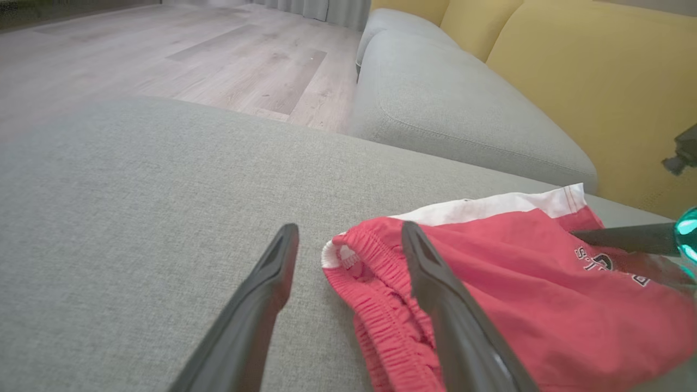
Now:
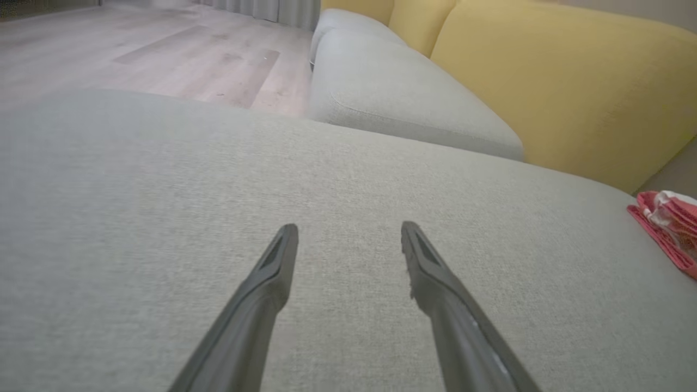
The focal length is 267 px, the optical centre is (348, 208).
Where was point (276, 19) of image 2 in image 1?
[325, 19]
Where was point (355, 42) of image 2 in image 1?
[407, 46]
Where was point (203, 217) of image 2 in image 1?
[229, 280]
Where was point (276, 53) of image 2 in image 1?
[323, 53]
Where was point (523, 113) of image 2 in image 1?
[597, 134]
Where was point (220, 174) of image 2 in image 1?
[254, 217]
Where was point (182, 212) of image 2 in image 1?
[206, 272]
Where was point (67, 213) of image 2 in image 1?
[77, 264]
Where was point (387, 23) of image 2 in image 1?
[440, 23]
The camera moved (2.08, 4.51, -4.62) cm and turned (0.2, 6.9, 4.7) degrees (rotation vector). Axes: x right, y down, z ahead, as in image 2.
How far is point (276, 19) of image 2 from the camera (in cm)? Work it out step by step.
Same point in image 1: (325, 19)
Lens distortion: small
Without the rotation = (325, 19) rotated by (-0.2, -6.9, -4.7) degrees = (276, 20)
Disparity in y = 20 - 19 = 1 px, too small to triangulate
Depth by eye ≈ 311.7 cm
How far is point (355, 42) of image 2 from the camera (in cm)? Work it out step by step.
Same point in image 1: (407, 46)
Lens distortion: small
Without the rotation = (407, 46) rotated by (-0.2, -6.9, -4.7) degrees = (361, 47)
Disparity in x = 361 - 355 = 6 px, too small to triangulate
Depth by eye ≈ 103.7 cm
